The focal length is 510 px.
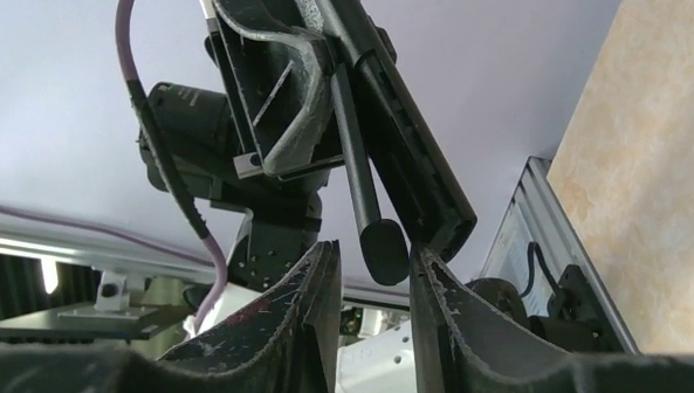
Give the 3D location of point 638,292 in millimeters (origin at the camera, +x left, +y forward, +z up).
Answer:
(-252, 420, -84)

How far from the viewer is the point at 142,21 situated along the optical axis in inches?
24.42

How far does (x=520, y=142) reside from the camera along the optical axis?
686 millimetres

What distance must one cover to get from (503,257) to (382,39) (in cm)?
62.4

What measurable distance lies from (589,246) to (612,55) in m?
0.207

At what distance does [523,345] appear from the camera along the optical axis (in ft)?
0.241

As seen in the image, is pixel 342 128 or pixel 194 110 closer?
pixel 342 128

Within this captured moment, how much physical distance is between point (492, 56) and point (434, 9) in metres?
0.095

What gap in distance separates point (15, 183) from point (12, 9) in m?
0.259

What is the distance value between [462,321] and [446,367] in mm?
16

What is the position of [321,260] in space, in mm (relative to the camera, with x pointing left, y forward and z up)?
(6, 122, -15)

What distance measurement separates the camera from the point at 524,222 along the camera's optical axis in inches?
26.71

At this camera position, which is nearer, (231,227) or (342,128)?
(342,128)

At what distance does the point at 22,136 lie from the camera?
71.5 cm

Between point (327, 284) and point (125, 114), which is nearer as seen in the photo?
point (327, 284)

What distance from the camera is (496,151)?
27.43 inches

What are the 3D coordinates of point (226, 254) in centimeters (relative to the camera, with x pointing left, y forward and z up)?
(18.3, 79.4, -8.8)

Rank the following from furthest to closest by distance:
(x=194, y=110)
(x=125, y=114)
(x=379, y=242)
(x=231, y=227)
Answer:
(x=231, y=227), (x=125, y=114), (x=194, y=110), (x=379, y=242)

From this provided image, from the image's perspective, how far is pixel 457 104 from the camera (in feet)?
2.168

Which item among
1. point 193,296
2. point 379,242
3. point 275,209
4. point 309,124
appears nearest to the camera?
point 379,242

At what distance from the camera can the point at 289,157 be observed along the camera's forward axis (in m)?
0.221

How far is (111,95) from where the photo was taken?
67.5 cm

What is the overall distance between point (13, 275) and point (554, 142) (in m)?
3.501
